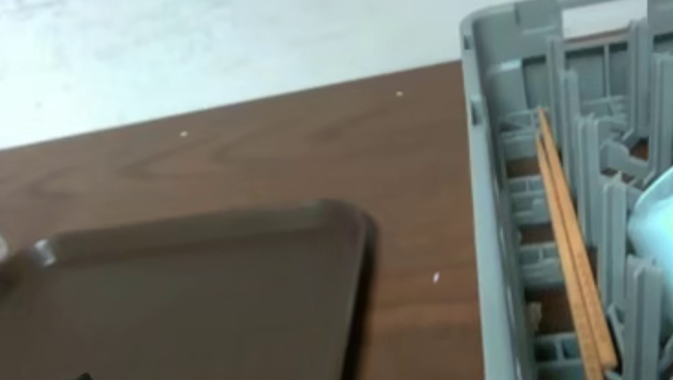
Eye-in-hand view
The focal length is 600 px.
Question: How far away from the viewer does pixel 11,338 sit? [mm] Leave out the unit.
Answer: 431

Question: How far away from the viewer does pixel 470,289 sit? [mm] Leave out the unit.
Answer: 344

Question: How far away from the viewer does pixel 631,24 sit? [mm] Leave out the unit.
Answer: 380

